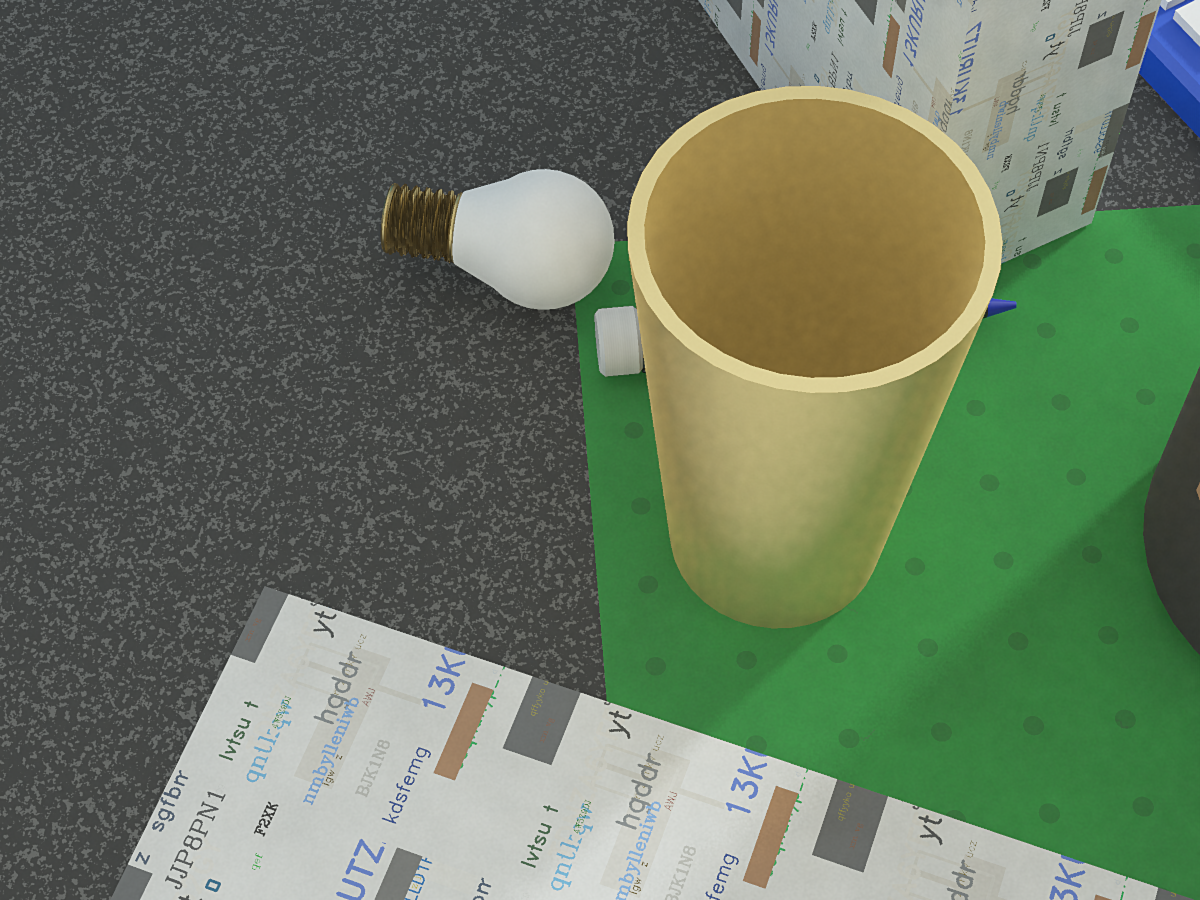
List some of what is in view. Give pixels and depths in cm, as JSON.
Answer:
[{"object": "cup", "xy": [810, 289], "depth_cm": 45.8}]

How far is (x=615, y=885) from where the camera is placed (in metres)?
0.457

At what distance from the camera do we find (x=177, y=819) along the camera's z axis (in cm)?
46.4

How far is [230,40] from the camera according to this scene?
0.568 m

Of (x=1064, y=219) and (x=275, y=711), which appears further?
(x=1064, y=219)

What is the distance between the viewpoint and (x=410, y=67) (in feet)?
1.849

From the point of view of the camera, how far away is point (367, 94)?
0.559m

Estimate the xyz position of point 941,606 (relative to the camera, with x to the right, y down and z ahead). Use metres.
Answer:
(0.074, 0.034, 0.488)

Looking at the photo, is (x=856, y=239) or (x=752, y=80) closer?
(x=856, y=239)

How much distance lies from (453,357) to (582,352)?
3.0 centimetres

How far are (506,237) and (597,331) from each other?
0.030 meters

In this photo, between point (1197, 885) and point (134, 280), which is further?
point (134, 280)

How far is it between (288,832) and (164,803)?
2.7cm

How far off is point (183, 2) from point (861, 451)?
25.5 centimetres

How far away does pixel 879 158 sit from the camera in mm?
421

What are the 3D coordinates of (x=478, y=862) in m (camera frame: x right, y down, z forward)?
(-0.025, 0.084, 0.459)

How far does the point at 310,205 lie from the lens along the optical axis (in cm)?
54.3

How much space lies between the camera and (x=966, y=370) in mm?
518
